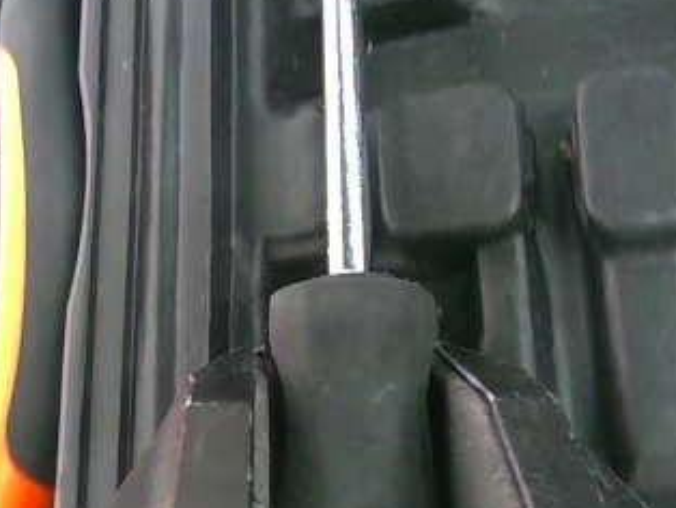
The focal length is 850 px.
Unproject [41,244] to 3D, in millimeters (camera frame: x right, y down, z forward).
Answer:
(-40, -1, 114)

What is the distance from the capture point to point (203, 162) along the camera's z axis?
10.9cm

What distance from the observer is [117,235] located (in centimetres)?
10.9

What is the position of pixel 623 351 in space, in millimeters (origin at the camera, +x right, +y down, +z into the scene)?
(31, 11, 96)

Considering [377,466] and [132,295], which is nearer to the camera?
[377,466]

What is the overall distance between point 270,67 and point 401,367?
5.2 centimetres

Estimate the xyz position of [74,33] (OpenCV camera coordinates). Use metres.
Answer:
(-0.039, -0.032, 0.127)

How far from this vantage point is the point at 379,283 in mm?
88

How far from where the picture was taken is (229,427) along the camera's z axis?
7.6 cm

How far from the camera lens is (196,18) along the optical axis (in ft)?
0.383

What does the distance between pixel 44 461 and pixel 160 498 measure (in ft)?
0.151

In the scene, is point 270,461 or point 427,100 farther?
point 427,100

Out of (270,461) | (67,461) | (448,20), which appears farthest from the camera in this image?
(448,20)

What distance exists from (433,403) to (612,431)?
0.075ft

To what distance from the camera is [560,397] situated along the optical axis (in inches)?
3.88

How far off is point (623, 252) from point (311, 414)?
0.134 feet

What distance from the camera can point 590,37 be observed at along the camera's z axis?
117 millimetres

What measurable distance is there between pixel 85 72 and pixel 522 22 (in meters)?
0.060

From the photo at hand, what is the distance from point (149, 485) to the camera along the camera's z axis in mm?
70

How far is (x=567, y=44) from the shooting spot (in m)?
0.117

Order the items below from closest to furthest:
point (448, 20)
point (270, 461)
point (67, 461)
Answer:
point (270, 461), point (67, 461), point (448, 20)

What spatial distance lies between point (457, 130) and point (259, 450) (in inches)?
2.00
